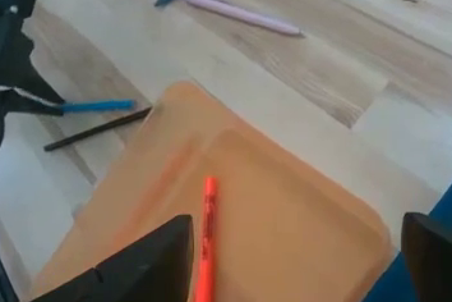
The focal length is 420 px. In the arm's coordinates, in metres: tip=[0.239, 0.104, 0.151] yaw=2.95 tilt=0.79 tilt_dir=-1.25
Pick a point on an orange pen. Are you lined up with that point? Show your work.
Orange pen: pixel (203, 264)
Where the gripper would land if lowered vertically: (398, 263)
Gap right in the image ≈ -0.137 m
Gap up in the image ≈ 0.002 m
Image right, in the arm's axes = (cos(yaw), sin(yaw)) = (cos(2.95), sin(2.95)) = (-0.982, 0.190)
Image up, in the arm's axes = (-sin(yaw), cos(yaw)) = (-0.190, -0.982)
Move = gap right × image right + gap up × image up = -0.137 × (-0.982, 0.190) + 0.002 × (-0.190, -0.982) = (0.134, -0.028) m
Target = tip + move = (0.239, 0.104) + (0.134, -0.028) = (0.373, 0.076) m
Distance to move = √(0.134² + (-0.028)²) = 0.137 m
Lined up (within 0.02 m)? 0.137 ≥ 0.02, so no
